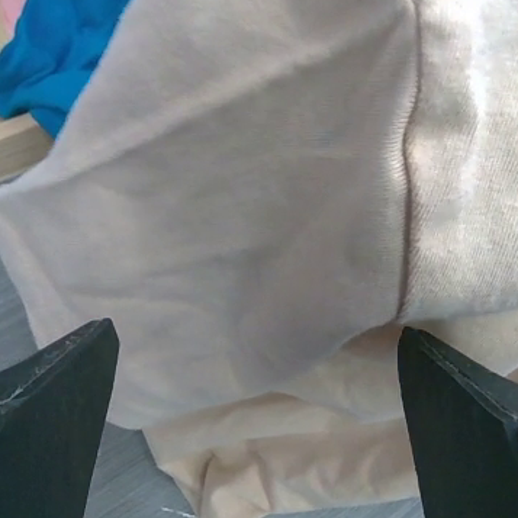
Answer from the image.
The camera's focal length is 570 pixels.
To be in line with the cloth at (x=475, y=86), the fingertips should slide 4.4 cm to the right.
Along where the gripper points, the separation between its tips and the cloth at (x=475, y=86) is 1.8 cm.
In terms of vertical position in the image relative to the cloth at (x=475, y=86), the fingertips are further down.
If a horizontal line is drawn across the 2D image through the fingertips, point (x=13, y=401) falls below it.
